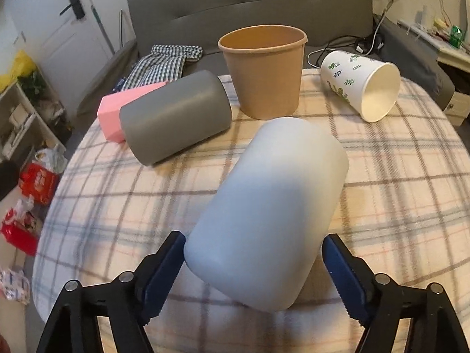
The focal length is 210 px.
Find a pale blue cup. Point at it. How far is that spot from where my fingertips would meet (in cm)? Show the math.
Where the fingertips would meet: at (256, 236), depth ~ 12.9 cm
Pale blue cup: at (269, 211), depth ~ 9.6 cm
Ahead = object depth - fingertip depth = 9.6 - 12.9 = -3.3 cm
Right of the fingertips ~ 0.5 cm
Down from the fingertips ~ -2.1 cm
Total distance = sqrt(ahead**2 + right**2 + down**2) = sqrt((-3.3)**2 + 0.5**2 + (-2.1)**2) = 3.9 cm
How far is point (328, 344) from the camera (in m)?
0.103
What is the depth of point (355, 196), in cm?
16.5
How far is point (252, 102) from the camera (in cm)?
21.5
